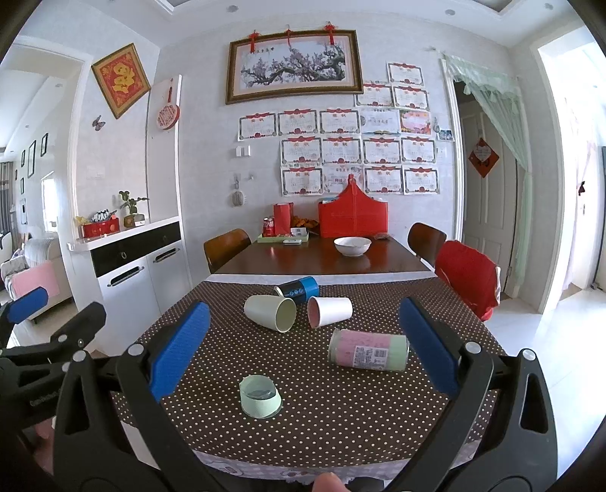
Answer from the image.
Tell me the distance from the camera to the surface at column 374, row 397. Answer: 297 mm
Which sits further from the lens, the surface at column 365, row 167 or the surface at column 280, row 384? Answer: the surface at column 365, row 167
The surface at column 244, row 318 is how far from the camera? Answer: 568 mm
Which is farther from the spot the photo was taken from, the surface at column 283, row 293 or the surface at column 471, row 131? Answer: the surface at column 471, row 131
